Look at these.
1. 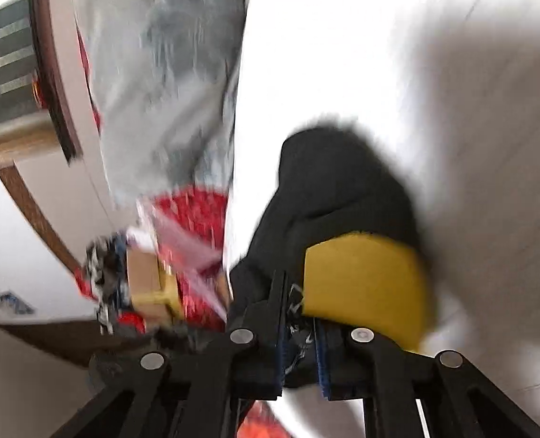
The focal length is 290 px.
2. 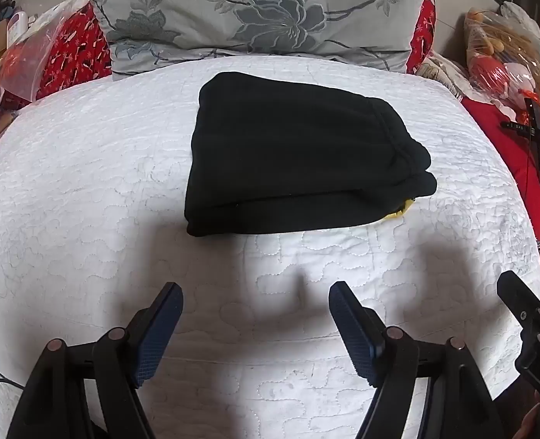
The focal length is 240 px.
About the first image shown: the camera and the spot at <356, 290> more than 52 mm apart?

Yes

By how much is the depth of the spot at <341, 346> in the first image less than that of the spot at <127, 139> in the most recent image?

139 mm

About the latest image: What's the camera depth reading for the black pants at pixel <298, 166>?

About 161 mm

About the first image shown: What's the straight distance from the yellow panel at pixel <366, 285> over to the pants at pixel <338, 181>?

About 55 mm

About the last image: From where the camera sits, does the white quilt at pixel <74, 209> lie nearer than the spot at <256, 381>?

No

